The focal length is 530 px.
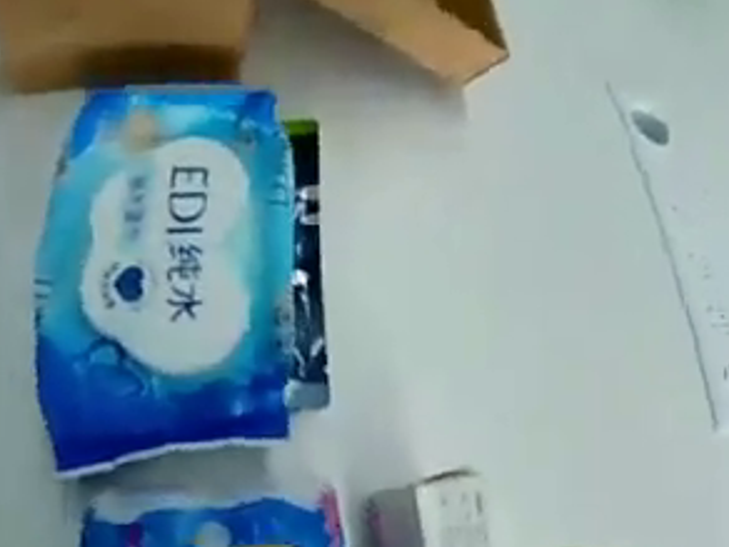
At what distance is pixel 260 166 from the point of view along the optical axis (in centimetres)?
23.9

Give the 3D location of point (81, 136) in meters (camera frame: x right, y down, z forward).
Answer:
(-0.138, -0.068, 0.224)

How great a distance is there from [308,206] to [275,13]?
0.549 feet

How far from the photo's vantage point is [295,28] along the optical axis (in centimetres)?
33.4

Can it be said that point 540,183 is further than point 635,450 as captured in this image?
Yes

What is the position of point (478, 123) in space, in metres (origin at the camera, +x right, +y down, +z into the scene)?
(0.073, -0.099, 0.330)

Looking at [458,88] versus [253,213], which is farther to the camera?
[458,88]

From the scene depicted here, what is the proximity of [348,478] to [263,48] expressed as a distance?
26.4 cm

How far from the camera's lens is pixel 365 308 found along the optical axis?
25.8cm

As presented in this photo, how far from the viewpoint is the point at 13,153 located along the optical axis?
0.25 meters

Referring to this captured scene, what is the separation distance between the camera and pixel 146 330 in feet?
0.64

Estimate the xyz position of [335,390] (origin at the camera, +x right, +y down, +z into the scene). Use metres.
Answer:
(-0.014, 0.054, 0.238)

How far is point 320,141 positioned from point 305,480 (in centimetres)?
18.4

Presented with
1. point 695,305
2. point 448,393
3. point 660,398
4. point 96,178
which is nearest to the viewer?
point 96,178

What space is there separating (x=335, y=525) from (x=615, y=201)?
0.919 ft

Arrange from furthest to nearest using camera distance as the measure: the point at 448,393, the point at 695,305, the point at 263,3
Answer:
the point at 263,3 > the point at 695,305 > the point at 448,393

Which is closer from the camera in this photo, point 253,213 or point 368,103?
point 253,213

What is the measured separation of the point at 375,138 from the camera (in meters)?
0.31

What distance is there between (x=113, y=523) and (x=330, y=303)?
0.470 ft

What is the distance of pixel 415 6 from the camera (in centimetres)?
25.4

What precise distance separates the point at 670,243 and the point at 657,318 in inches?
2.60

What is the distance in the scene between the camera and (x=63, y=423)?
172 millimetres

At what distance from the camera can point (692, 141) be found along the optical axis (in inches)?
15.34
